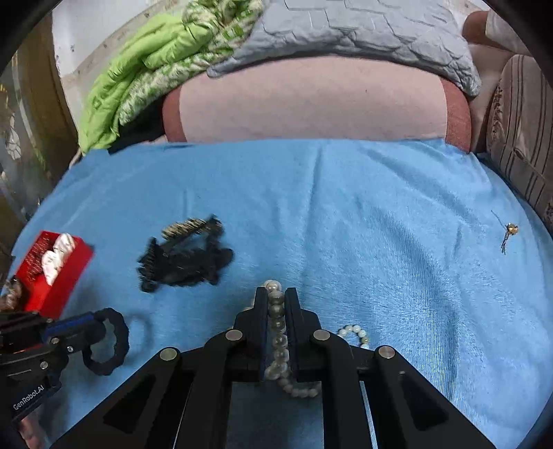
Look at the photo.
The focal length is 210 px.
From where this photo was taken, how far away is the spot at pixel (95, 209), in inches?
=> About 12.3 in.
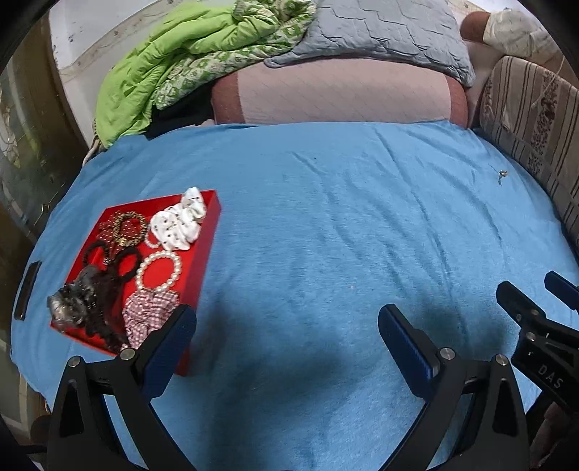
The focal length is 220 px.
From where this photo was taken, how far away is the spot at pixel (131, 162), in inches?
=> About 18.3 in.
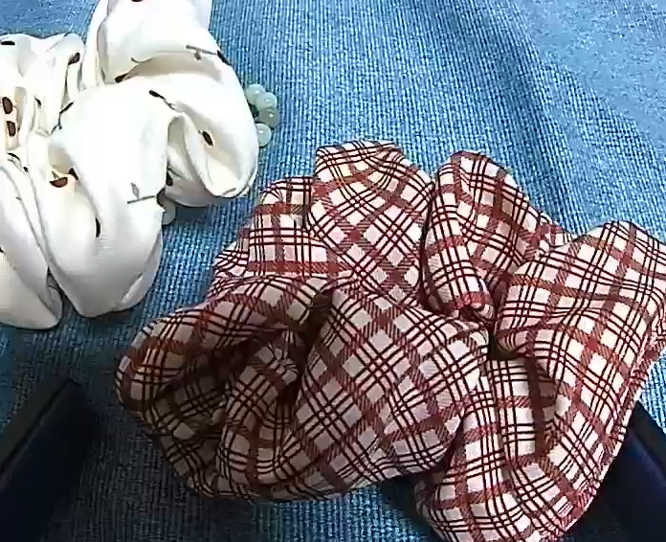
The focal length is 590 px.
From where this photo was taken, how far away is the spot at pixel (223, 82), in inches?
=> About 4.0 in.
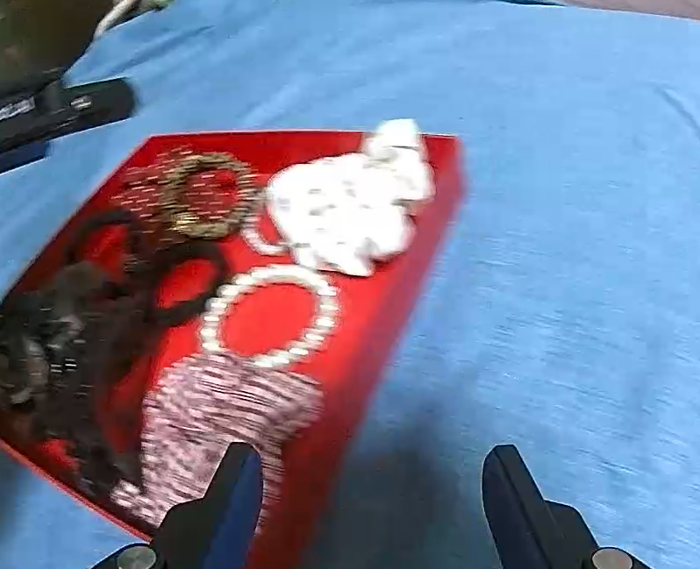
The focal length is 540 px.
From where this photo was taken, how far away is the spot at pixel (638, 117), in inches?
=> About 12.0 in.
